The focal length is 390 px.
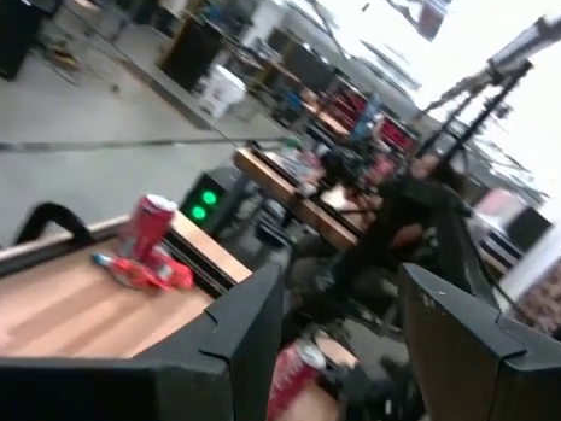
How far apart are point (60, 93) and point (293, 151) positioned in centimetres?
212.8

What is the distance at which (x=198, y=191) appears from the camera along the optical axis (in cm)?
237.2

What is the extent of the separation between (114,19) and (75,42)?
3.538ft

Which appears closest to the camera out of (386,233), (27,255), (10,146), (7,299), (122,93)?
(7,299)

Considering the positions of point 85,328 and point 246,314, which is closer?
point 246,314

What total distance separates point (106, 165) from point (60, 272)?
238.6 cm

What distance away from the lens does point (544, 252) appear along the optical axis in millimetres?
4120

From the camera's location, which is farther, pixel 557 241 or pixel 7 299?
pixel 557 241

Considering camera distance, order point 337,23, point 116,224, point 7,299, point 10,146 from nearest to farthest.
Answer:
point 7,299 < point 116,224 < point 10,146 < point 337,23

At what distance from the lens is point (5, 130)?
2411 mm

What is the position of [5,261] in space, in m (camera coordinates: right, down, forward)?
(-0.370, 0.069, 0.550)

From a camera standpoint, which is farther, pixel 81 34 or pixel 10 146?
pixel 81 34

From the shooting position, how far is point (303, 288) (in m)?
0.754

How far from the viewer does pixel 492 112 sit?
1.618 m

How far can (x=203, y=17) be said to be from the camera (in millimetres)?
5211

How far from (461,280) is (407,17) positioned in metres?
5.125

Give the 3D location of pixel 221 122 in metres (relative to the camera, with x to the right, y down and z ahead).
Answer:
(-0.794, -1.200, 5.417)

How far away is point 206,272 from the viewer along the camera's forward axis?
812mm

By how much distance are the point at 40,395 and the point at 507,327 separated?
6.9 centimetres

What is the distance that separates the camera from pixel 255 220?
9.487ft

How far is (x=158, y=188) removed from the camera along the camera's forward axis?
2976 millimetres

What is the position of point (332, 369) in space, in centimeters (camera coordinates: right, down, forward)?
(10.6, 32.3, 78.2)

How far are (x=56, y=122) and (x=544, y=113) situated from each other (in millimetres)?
4829
